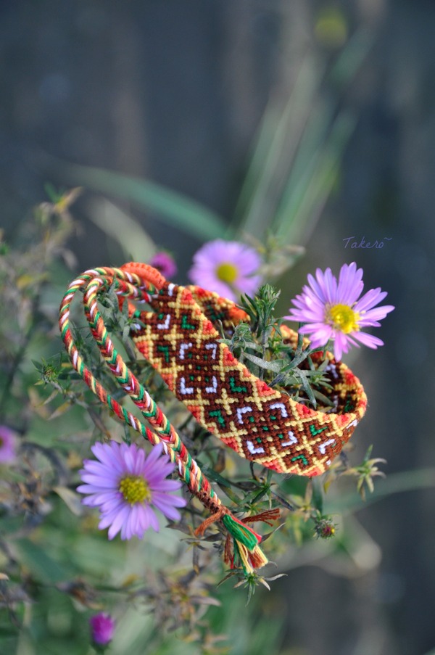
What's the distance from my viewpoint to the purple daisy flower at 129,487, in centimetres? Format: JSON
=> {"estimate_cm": 26}
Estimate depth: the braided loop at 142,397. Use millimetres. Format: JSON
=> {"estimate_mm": 248}
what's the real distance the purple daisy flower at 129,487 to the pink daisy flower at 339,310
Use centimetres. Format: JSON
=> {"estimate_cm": 8}
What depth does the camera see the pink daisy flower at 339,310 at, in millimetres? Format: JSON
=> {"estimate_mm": 250}
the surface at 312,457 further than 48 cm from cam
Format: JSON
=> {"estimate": false}
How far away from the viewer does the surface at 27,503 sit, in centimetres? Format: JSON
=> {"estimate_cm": 29}
